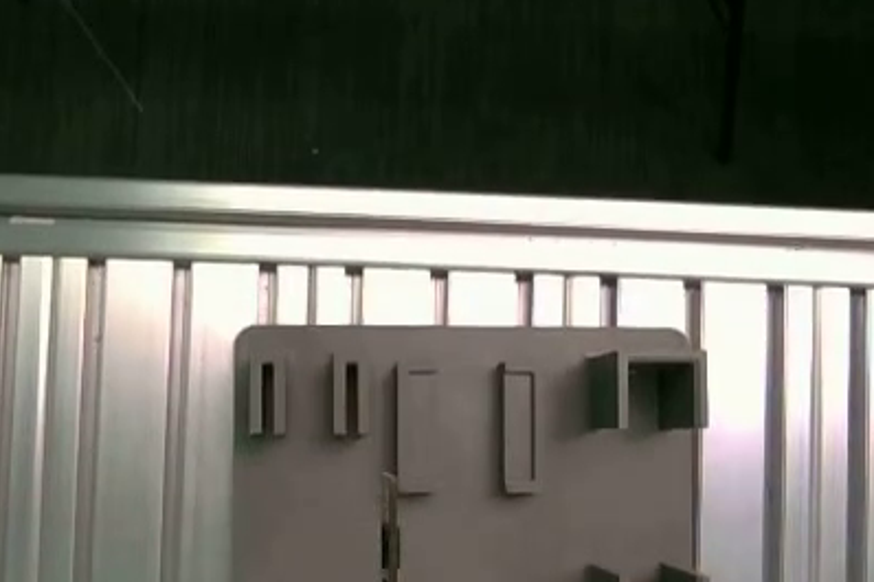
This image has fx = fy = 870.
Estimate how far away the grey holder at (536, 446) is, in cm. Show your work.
Actual size ≈ 19.9 cm
Opposite edges: (236, 576), (703, 576)
Size in pixels = 703 − 236 = 467 px
Distance from the camera = focal length × actual size ÷ size in pixels = 870 × 19.9 ÷ 467 = 37.1 cm
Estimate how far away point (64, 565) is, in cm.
39.2
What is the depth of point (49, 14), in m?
1.215
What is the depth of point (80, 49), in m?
1.213
